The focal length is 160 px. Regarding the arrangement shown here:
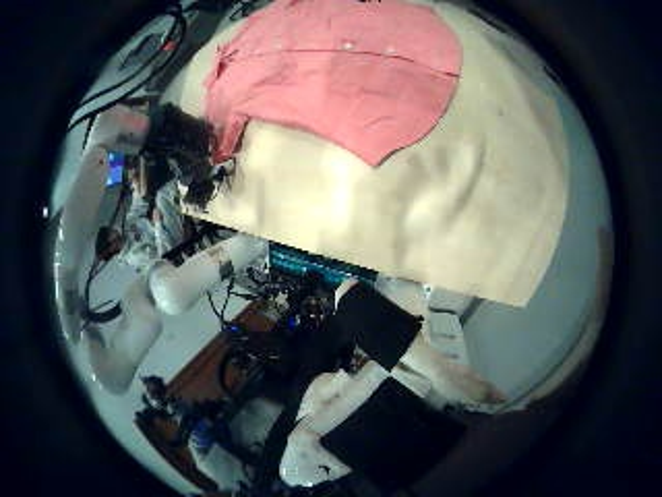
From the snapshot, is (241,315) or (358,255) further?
(241,315)

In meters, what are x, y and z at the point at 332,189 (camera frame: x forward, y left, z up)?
(0.276, -0.011, 0.101)

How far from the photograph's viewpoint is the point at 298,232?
0.34 metres

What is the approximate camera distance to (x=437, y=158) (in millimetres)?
190

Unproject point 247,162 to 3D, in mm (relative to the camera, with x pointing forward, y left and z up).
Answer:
(319, 187, 194)

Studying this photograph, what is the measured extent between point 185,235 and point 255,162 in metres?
1.35

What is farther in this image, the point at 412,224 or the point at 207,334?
the point at 207,334

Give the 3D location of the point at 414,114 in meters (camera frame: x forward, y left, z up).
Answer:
(0.173, -0.137, 0.200)

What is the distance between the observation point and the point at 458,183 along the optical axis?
0.19 m

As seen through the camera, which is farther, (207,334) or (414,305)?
(207,334)

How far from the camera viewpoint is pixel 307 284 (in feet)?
1.38

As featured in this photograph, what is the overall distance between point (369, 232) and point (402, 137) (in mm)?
172

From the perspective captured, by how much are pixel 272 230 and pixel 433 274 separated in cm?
36.7

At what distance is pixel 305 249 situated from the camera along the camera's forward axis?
350 millimetres

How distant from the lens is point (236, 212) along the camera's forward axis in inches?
15.45

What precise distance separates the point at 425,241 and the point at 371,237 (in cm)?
9.8

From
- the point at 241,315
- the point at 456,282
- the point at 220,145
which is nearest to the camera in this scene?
the point at 456,282

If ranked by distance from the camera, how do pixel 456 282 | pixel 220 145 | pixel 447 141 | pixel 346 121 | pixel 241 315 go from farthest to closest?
1. pixel 241 315
2. pixel 220 145
3. pixel 456 282
4. pixel 346 121
5. pixel 447 141

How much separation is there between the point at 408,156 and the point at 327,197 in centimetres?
15.7

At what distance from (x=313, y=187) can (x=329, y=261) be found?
0.20m

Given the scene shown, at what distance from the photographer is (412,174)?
8.48 inches

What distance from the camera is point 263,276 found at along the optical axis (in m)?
0.53

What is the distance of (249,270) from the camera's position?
0.49 m
